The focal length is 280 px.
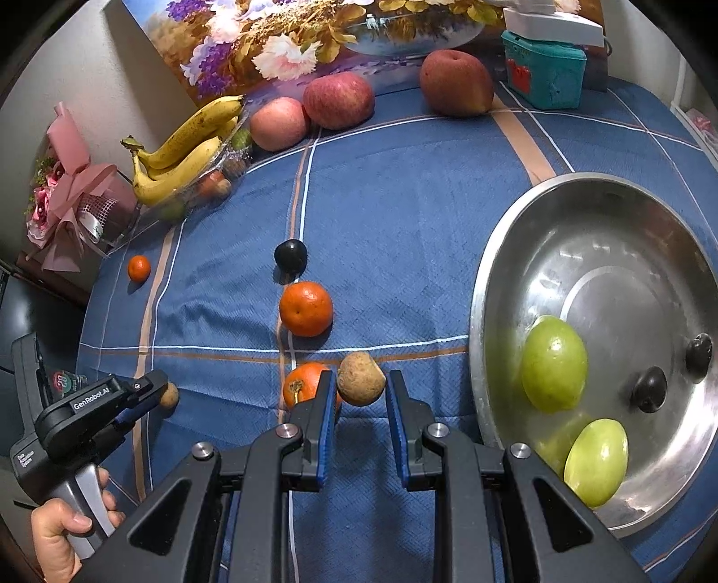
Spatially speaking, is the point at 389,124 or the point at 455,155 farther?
the point at 389,124

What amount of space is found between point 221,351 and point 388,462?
162 millimetres

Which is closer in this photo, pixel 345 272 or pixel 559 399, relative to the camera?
pixel 559 399

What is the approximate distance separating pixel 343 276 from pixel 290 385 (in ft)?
0.281

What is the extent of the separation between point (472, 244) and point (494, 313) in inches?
2.27

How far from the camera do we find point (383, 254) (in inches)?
7.51

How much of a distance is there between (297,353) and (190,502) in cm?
14.6

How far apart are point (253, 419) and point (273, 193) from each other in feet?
0.705

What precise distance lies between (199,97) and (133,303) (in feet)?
1.037

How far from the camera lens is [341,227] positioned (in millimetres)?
212

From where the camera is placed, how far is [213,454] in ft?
0.204

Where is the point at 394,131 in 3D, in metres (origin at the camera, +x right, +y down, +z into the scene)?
(0.036, -0.177, 0.232)

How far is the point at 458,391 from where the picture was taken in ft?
0.475

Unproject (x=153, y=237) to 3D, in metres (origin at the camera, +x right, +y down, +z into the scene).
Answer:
(-0.331, -0.115, 0.346)

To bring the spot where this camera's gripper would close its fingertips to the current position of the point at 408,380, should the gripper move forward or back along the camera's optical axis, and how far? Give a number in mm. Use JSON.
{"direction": "forward", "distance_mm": 29}

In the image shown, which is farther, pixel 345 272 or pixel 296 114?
pixel 296 114

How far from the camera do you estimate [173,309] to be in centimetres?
25.6

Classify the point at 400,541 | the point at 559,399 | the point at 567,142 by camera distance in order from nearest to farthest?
the point at 559,399, the point at 400,541, the point at 567,142

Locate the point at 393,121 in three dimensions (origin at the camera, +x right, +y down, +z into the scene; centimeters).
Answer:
(3.7, -19.7, 24.0)

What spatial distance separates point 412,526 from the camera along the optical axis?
4.96 inches

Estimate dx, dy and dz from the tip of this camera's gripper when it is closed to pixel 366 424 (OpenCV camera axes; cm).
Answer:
(0.4, 3.4, 2.9)

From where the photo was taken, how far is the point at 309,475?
0.210 ft

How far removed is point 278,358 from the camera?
0.193 m

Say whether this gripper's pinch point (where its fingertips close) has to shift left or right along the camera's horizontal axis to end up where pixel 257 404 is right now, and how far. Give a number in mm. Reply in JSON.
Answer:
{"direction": "left", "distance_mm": 76}

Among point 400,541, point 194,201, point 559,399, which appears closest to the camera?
point 559,399

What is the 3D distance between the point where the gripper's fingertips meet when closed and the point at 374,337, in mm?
50

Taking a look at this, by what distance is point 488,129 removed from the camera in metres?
0.196
